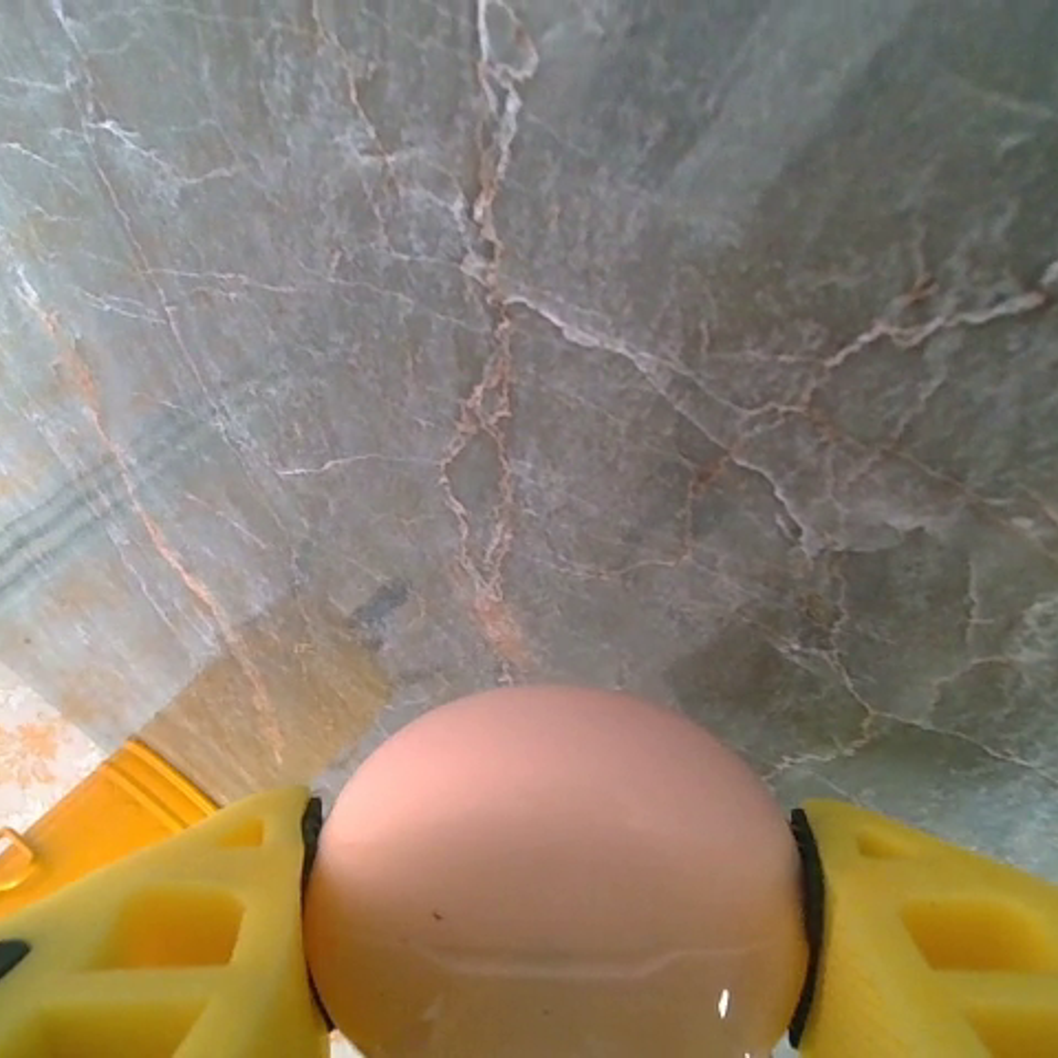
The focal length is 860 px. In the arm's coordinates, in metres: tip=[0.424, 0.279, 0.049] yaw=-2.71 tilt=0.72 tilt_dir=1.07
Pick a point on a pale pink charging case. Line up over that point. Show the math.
Pale pink charging case: pixel (558, 862)
Going straight down, the gripper lands at: (706, 668)
Error right in the picture ~ 0.004 m
Error up in the picture ~ 0.021 m, ignoring height (the point only appears below the landing spot because of the viewpoint)
Picture right, in the arm's axes = (cos(yaw), sin(yaw)) = (cos(-2.71), sin(-2.71)) = (-0.908, -0.418)
Picture up, in the arm's axes = (-sin(yaw), cos(yaw)) = (0.418, -0.908)
Move = error right * picture right + error up * picture up = 0.004 * (-0.908, -0.418) + 0.021 * (0.418, -0.908) = (0.005, -0.021) m
Goal = tip + move = (0.424, 0.279) + (0.005, -0.021) = (0.429, 0.258) m
Length of the move = sqrt(0.005**2 + (-0.021)**2) = 0.022 m
Lined up before the move (within 0.02 m)? 0.022 >= 0.02, so no
